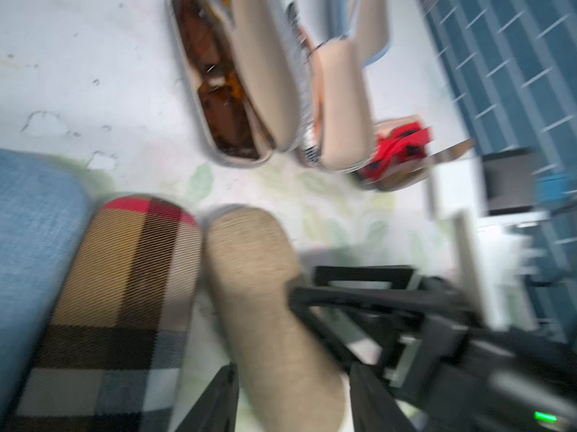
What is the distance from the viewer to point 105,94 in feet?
0.60

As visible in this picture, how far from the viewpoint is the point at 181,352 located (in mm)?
130

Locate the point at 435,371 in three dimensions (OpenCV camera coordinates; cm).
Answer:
(7.2, 7.1, 11.3)

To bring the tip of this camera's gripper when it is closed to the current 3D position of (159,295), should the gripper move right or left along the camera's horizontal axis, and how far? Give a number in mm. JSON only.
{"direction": "left", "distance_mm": 71}

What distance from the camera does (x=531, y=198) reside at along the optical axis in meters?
0.12

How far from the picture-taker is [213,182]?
0.20 m

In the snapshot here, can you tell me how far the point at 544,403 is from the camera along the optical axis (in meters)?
0.11

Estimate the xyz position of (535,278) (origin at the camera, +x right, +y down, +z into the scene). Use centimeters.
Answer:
(47.6, 11.3, 45.0)

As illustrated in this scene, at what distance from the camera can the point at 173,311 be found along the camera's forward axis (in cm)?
13.2

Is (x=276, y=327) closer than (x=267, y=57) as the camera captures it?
Yes

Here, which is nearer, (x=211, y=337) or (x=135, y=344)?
(x=135, y=344)

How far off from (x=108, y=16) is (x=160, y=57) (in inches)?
1.70

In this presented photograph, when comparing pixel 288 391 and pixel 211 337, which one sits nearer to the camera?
pixel 288 391

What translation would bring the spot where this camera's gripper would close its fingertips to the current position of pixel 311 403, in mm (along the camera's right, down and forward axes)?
(11, 49, 46)

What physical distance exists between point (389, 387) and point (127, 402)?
12.7cm

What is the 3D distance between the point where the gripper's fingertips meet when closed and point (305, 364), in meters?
0.06

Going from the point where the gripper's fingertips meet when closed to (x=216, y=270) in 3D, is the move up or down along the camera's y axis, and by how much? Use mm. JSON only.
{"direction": "up", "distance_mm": 22}

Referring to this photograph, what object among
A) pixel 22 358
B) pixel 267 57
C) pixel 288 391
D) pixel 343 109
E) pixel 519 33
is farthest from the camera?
pixel 519 33

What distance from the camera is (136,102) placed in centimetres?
19.1

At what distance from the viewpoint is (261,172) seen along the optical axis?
22.5 centimetres

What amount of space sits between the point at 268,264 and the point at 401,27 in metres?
0.56

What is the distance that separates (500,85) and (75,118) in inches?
26.93

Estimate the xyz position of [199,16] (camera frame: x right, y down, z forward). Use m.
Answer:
(-0.075, -0.158, 0.217)

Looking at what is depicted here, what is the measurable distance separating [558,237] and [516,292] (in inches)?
4.82

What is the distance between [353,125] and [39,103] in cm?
24.1

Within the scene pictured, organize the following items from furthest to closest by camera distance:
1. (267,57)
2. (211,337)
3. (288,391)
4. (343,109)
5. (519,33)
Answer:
(519,33)
(343,109)
(267,57)
(211,337)
(288,391)

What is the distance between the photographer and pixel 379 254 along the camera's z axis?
26.7cm
